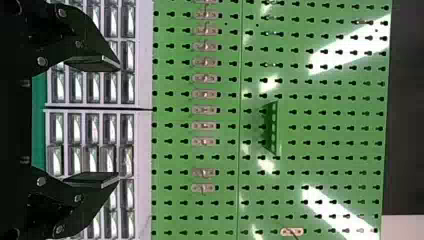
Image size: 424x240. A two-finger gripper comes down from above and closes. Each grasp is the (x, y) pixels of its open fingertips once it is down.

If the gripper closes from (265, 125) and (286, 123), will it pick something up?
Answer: Yes

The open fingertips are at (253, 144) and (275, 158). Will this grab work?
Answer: No

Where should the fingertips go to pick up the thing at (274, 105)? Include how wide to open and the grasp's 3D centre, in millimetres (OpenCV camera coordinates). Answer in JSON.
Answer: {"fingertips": [[265, 127], [286, 124]], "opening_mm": 67, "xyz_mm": [192, 13, 657]}

